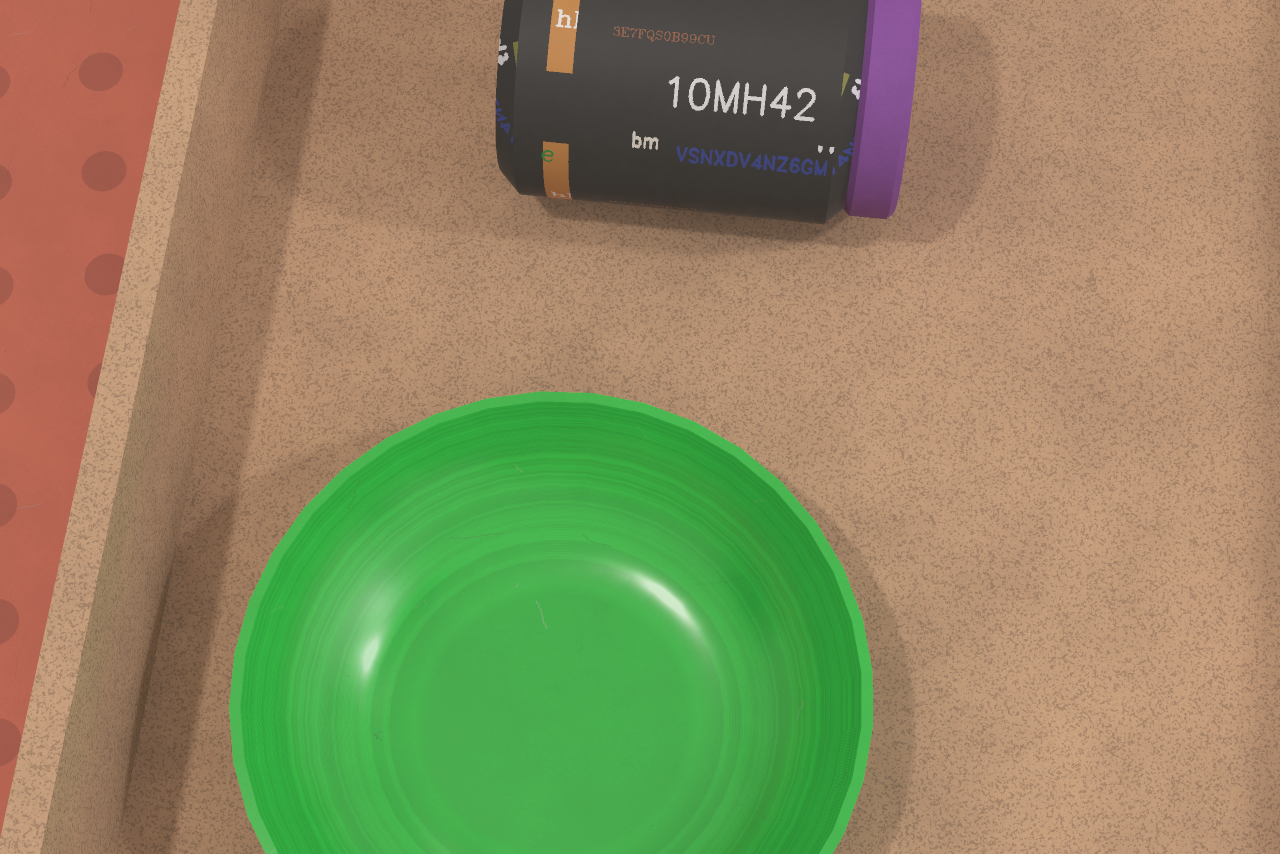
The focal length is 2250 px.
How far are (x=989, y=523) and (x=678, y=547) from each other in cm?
9.2

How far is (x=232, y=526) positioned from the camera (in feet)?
2.160

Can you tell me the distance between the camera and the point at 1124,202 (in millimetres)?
694

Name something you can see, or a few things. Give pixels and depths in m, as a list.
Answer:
- jar (709,104): 0.627 m

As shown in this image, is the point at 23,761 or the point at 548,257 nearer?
the point at 23,761

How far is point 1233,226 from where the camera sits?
2.267 ft

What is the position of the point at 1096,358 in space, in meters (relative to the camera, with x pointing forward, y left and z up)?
(0.675, -0.137, 0.021)

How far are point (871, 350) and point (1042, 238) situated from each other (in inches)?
2.57

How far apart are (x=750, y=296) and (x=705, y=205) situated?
4.0cm

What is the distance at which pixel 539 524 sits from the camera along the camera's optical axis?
0.648 metres

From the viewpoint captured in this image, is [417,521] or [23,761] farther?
[417,521]

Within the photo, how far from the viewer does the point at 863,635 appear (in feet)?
1.992

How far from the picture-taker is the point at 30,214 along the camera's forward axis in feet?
2.292

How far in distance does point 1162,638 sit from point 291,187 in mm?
296

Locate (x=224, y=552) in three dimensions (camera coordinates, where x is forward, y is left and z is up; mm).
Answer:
(656, 121, -37)

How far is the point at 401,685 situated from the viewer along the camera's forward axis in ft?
2.089

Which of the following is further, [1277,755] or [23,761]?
[1277,755]

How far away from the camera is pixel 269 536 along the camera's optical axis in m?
0.657
